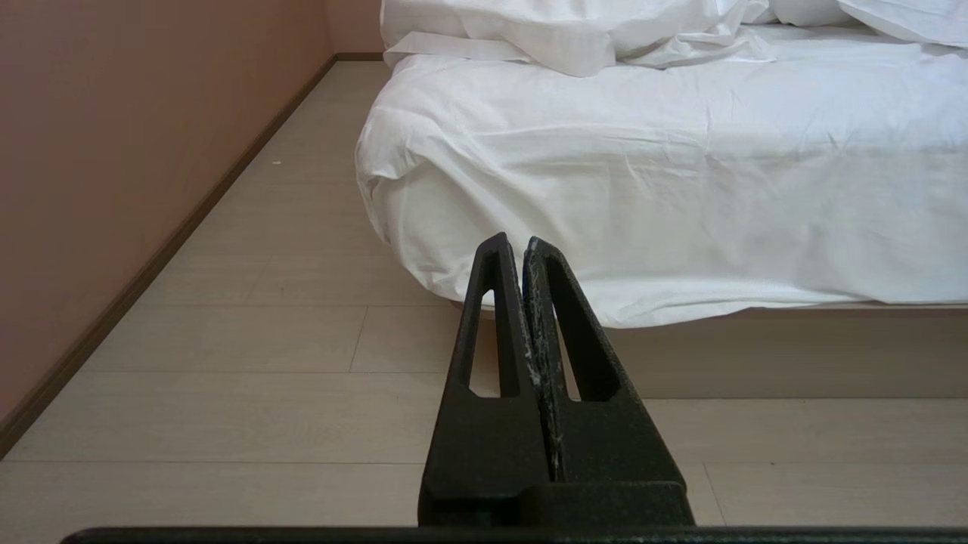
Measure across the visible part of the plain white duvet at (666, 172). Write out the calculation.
Actual size ~ 32.5 cm
Edge pixels: (659, 70), (678, 320)
Size in pixels = sqrt((678 - 659)**2 + (320 - 70)**2) = 251 px
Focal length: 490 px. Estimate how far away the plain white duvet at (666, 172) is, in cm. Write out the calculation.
Distance = focal length * actual size / size in pixels = 490 * 32.5 / 251 = 63.4 cm
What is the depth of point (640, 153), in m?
0.57
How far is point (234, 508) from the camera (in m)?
0.79
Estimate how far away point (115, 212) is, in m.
1.12
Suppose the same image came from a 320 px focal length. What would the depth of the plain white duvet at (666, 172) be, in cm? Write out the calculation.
Distance = focal length * actual size / size in pixels = 320 * 32.5 / 251 = 41.4 cm
